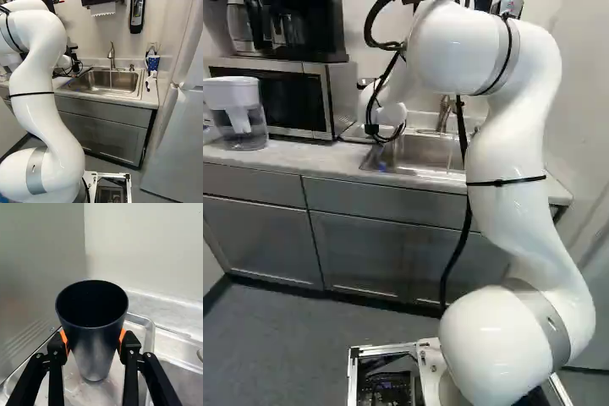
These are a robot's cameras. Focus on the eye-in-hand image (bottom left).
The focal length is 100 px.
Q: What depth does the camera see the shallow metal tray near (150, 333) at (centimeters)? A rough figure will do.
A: 29
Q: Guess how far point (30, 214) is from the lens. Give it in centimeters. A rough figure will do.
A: 14
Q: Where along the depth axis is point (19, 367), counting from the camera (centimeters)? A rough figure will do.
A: 18
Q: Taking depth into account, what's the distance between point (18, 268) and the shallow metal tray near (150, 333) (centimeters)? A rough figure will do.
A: 33
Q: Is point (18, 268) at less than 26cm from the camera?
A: Yes.
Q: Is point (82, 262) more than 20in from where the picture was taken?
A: No.
